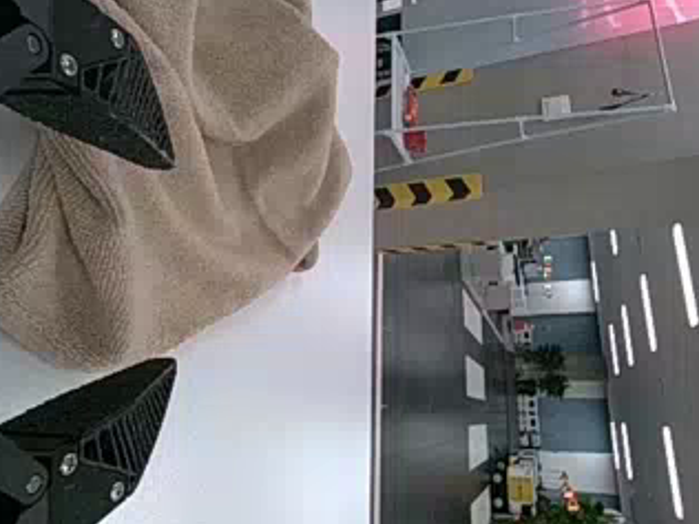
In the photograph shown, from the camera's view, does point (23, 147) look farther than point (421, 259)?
No

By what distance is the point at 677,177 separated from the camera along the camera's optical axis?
2.12 m

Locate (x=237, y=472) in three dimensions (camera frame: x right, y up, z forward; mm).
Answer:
(-85, -160, 365)

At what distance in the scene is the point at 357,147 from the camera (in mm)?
677

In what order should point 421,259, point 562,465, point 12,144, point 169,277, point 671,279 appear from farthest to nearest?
1. point 562,465
2. point 671,279
3. point 421,259
4. point 169,277
5. point 12,144

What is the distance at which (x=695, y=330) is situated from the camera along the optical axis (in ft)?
18.23

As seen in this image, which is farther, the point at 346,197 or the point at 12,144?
the point at 346,197

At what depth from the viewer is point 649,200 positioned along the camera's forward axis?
2327 mm

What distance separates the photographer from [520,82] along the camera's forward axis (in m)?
2.35

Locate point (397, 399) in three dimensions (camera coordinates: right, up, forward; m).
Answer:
(0.348, -1.005, 3.517)

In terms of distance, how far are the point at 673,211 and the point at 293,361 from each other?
2.66 meters

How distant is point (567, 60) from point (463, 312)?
4.83m

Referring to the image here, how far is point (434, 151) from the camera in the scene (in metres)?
2.40

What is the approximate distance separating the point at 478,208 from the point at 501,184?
0.26 metres

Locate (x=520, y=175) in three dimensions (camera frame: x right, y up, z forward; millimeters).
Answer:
(797, 402, 2220)

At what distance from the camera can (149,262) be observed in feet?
0.92

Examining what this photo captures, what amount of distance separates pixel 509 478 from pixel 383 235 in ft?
21.68

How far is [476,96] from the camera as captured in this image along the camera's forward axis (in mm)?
2422

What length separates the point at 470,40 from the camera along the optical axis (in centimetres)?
253.2

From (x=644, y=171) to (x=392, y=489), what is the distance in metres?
2.50

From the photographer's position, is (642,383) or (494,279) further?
(642,383)

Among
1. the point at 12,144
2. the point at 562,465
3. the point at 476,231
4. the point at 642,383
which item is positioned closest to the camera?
the point at 12,144

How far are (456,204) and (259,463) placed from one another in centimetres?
219.5
